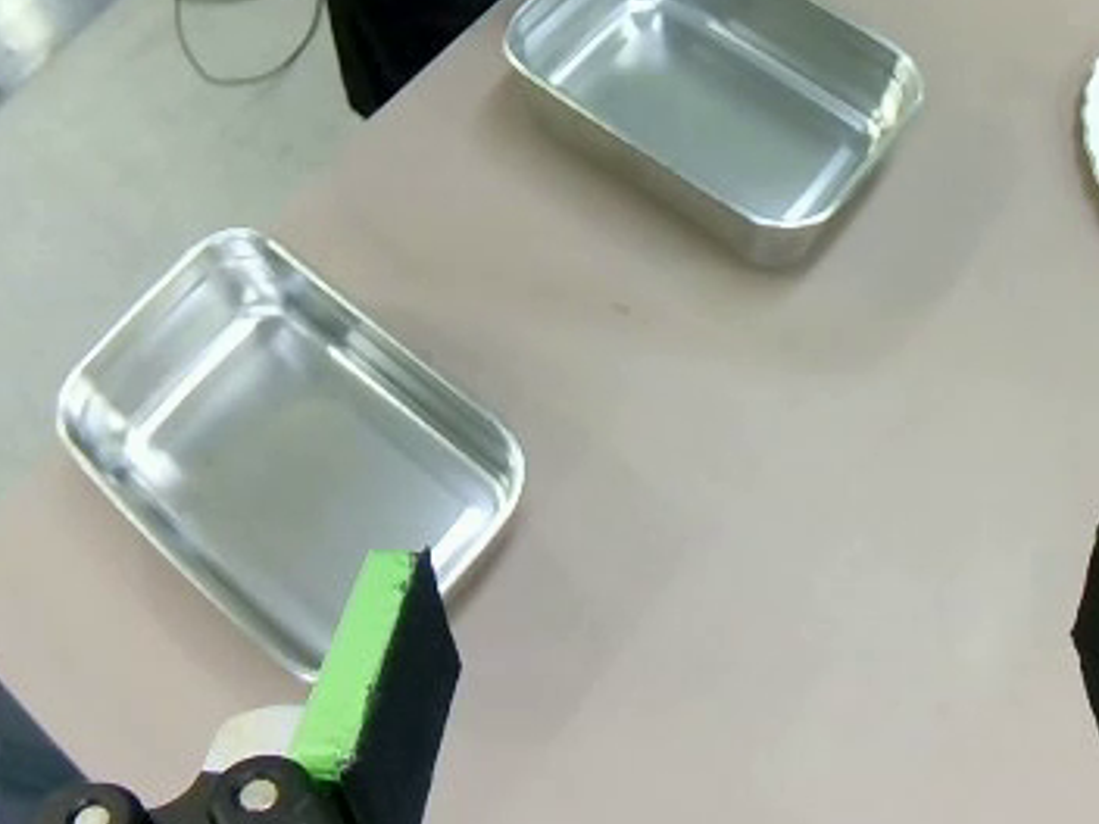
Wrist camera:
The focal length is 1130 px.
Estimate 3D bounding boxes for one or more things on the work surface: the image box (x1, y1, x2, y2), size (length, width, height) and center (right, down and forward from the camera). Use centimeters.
rectangular metal tray: [59, 228, 525, 677], [17.7, 13.5, 4.7], [-11.6, 1.9, 48.0] cm

